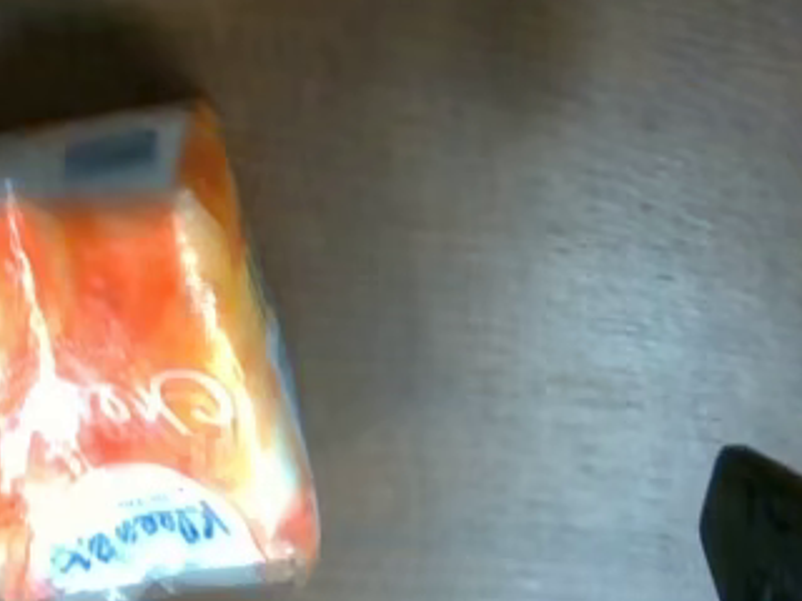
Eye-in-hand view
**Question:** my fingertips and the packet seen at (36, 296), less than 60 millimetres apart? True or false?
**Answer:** true

